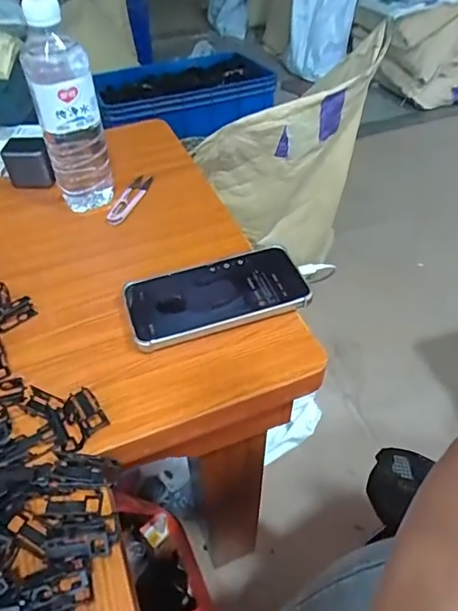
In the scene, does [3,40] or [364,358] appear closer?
[3,40]

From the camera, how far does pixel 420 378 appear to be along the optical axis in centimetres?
110.6

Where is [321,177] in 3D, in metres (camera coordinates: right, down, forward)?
(0.187, -0.261, 0.962)

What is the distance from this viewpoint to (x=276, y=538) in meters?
0.861

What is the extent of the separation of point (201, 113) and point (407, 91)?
104.9cm

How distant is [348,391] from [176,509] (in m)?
0.474

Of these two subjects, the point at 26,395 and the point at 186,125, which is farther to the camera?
the point at 186,125

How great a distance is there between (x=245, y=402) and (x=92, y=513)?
0.140 metres

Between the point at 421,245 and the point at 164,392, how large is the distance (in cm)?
151.3

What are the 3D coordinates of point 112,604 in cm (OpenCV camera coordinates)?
(-7.1, 18.1, 28.2)

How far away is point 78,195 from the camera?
55.4cm

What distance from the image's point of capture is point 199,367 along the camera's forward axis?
0.398m

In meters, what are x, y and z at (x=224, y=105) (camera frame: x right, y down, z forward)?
(-0.015, -0.633, 1.489)

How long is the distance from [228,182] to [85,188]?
0.376 m

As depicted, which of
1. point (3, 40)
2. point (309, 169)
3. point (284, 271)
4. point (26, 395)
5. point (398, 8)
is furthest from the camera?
point (398, 8)

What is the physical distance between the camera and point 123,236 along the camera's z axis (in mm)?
516

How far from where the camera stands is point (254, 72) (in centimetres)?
161.2

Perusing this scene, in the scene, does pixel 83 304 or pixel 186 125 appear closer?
pixel 83 304

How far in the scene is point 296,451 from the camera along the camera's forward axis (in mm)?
962

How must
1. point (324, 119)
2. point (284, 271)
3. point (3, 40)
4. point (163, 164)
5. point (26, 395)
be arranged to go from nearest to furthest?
point (26, 395) → point (284, 271) → point (163, 164) → point (3, 40) → point (324, 119)

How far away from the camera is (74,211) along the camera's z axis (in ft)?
1.807

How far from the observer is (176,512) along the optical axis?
0.841 m

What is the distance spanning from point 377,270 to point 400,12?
41.54 inches
